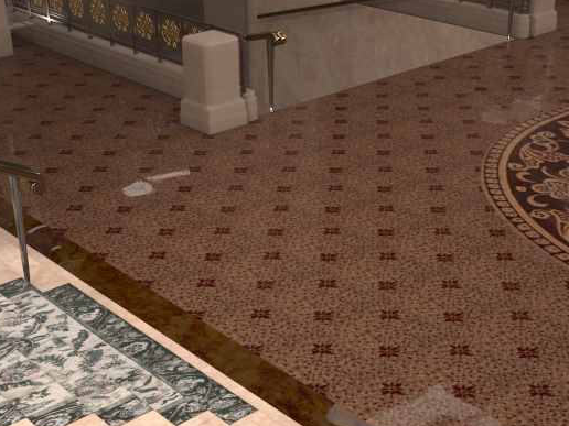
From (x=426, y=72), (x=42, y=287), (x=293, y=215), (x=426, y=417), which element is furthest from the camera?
(x=426, y=72)

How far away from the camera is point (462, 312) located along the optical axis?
5.90 metres

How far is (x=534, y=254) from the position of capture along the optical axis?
259 inches

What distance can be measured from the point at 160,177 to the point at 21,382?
3806 millimetres

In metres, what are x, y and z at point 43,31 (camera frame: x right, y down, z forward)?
(-2.82, -2.12, 11.51)

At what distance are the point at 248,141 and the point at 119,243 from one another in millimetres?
2185

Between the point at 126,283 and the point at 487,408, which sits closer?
the point at 487,408

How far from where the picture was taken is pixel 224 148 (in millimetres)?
8497

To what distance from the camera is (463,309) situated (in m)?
5.92

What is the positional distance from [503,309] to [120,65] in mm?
5873

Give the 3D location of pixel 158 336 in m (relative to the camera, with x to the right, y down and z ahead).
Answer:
(-0.74, 0.73, 5.67)

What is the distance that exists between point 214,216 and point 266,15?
793cm

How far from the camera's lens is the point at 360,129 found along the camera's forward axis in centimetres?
889

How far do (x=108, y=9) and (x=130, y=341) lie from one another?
234 inches

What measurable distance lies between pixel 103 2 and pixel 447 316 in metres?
17.6

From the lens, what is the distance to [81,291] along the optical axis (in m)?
5.87

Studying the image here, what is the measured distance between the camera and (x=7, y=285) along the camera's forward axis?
5635mm

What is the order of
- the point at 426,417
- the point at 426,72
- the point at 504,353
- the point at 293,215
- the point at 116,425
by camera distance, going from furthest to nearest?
the point at 426,72 → the point at 293,215 → the point at 504,353 → the point at 426,417 → the point at 116,425

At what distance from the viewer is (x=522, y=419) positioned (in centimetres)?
491

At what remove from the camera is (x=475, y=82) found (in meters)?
10.1

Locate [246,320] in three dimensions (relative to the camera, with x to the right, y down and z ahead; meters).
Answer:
(-0.23, 0.65, 5.83)

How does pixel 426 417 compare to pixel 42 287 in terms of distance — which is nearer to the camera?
pixel 426 417

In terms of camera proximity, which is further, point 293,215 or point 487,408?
point 293,215
